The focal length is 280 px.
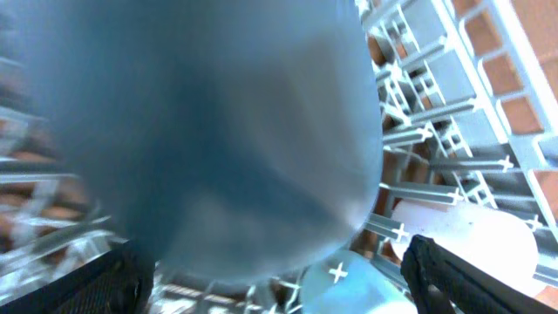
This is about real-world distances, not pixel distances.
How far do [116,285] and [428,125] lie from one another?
0.949ft

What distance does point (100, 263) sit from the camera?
0.239 feet

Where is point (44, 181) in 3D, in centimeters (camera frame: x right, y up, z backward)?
(-18.7, -2.1, -22.5)

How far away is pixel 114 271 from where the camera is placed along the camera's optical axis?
0.243 feet

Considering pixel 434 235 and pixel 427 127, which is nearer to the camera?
pixel 427 127

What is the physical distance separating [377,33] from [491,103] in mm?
124

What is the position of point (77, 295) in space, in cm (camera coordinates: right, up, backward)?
(-4.4, -3.1, -6.2)

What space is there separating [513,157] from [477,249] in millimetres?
119

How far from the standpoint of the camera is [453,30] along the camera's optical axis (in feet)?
0.810

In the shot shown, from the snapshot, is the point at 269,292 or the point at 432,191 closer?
the point at 432,191

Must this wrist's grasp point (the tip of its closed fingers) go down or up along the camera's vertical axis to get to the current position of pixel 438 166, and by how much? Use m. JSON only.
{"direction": "up", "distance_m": 0.025}

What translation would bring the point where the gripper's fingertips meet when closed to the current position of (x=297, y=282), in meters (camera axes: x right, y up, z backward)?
(0.019, -0.078, -0.158)

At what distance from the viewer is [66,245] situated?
22.5cm

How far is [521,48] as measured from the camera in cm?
21.6

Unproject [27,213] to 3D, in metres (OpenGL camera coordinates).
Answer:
(-0.195, -0.045, -0.219)

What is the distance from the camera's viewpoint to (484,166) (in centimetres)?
22.8

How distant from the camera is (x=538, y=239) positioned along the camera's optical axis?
0.282 m

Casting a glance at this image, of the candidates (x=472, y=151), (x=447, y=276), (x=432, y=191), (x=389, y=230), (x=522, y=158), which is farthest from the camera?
(x=472, y=151)

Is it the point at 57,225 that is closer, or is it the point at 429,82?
the point at 57,225

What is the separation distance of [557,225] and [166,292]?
36.0 centimetres

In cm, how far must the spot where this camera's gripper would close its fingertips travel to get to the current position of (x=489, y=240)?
18.3

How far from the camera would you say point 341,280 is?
22.4 centimetres

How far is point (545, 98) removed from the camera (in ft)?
0.732

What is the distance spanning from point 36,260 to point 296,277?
8.38 inches

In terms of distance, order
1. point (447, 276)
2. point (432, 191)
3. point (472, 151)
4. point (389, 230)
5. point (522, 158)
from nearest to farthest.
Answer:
point (447, 276), point (389, 230), point (432, 191), point (522, 158), point (472, 151)

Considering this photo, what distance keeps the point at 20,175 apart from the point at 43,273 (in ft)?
0.259

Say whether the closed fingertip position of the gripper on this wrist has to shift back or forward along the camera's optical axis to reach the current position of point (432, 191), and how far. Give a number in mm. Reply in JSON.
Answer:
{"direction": "forward", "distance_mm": 130}
